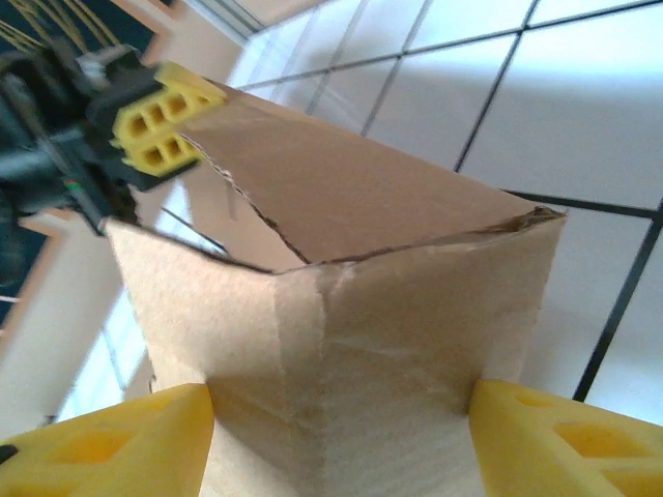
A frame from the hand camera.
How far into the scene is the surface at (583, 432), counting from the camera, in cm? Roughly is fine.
7 cm
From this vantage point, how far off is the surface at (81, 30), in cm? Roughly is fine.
57 cm
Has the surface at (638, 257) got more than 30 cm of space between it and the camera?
No
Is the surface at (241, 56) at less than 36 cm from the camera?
No
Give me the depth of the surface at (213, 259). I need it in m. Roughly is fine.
0.07 m
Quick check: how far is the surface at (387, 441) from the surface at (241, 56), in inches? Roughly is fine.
26 in
